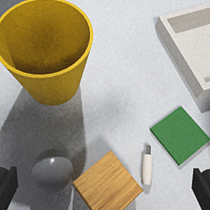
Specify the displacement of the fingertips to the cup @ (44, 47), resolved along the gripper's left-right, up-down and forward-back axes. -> left by 2.8 in / up by 0.9 in / forward by 8.1 in
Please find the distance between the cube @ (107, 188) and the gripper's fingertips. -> about 4.9 in
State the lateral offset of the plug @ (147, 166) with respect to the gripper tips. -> right by 1.7 in
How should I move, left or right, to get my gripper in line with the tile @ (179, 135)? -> right
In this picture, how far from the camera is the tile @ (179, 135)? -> about 11.4 in
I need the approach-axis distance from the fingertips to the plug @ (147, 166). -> about 5.4 in
